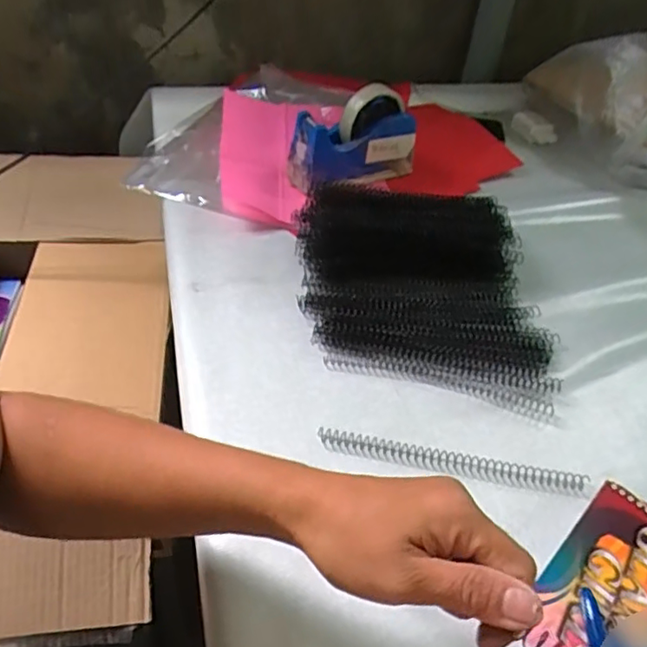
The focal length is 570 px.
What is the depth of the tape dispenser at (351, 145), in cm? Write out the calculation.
Edge pixels: (291, 141), (415, 141)
True size: about 15.4 cm
Size in the image = 415 - 291 = 124 px
Depth = focal length * true size / size in the image = 570 * 15.4 / 124 = 70.8 cm
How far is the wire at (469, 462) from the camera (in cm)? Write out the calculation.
Edge pixels: (319, 439), (589, 488)
True size: about 21.5 cm
Size in the image = sqrt((589 - 319)^2 + (488 - 439)^2) = 274 px
Depth = focal length * true size / size in the image = 570 * 21.5 / 274 = 44.7 cm
